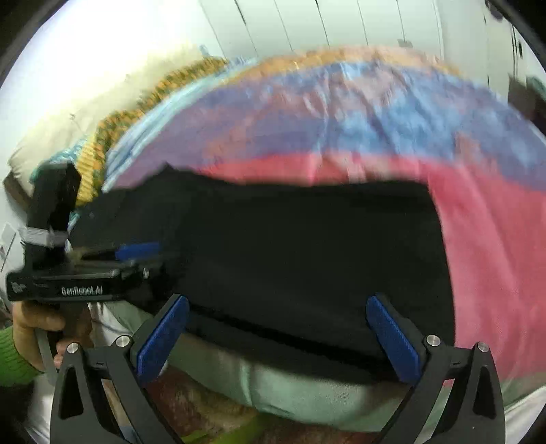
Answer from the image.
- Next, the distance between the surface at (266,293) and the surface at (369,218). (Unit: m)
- I'd say 0.110m.
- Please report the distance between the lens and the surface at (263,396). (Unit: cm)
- 12.6cm from the camera.
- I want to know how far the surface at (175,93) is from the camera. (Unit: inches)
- The surface at (175,93) sits about 31.9in away.
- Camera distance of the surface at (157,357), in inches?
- About 2.6in from the camera.
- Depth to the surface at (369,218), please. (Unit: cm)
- It's about 17.6cm away.
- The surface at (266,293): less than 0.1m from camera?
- no
